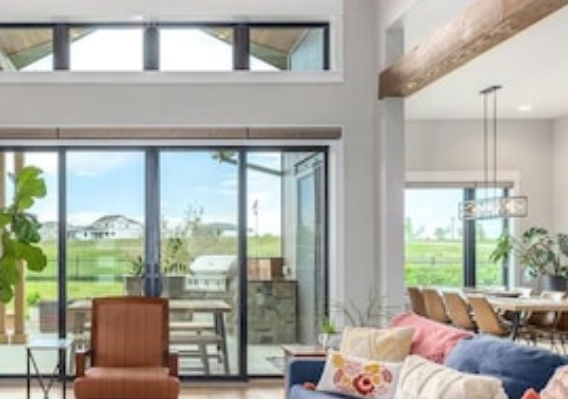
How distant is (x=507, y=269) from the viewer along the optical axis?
9976 mm

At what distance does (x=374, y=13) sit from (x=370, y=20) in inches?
2.3

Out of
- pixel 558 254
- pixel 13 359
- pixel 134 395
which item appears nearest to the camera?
pixel 134 395

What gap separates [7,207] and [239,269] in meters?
2.17

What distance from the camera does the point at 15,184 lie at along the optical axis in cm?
537

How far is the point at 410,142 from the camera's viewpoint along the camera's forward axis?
9.74 meters

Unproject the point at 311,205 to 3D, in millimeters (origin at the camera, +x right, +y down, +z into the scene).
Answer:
(215, 78, 6343)

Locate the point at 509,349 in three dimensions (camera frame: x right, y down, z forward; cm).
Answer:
(95, 67, 308)

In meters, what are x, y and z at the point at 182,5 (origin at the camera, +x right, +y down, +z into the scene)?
(-0.93, -1.69, 6.01)

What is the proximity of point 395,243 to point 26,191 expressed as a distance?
3.13 metres

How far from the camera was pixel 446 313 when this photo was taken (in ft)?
23.3

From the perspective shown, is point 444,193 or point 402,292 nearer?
point 402,292

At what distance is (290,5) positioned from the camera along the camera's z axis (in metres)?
6.24

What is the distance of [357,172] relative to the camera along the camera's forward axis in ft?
20.4

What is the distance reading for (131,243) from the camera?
593 centimetres

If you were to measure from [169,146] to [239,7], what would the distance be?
135cm

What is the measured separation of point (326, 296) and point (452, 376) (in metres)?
3.26

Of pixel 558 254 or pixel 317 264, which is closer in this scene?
pixel 317 264

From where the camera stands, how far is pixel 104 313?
4.49 m

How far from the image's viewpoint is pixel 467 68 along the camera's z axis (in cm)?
747

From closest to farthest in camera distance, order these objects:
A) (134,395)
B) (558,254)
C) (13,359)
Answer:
(134,395)
(13,359)
(558,254)

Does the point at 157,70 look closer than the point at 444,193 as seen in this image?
Yes

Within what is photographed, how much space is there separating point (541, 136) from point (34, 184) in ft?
24.9
